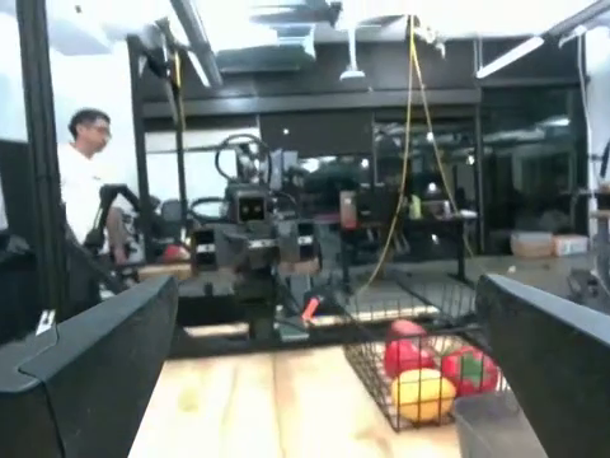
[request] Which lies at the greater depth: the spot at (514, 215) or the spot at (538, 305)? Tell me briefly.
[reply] The spot at (514, 215) is the farther one.
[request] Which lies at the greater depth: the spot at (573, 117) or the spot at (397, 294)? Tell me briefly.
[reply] The spot at (573, 117) is the farther one.
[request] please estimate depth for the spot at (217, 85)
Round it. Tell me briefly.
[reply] The camera is 4.3 m from the spot at (217, 85).
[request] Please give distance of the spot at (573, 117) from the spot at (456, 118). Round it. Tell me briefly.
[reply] Around 1.5 m.
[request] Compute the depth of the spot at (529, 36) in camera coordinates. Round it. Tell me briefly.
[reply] 4.3 m.
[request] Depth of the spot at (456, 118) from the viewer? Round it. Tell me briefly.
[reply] Maybe 4.9 m.
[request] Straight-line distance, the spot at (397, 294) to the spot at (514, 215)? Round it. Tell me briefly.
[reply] Looks like 1.9 m.
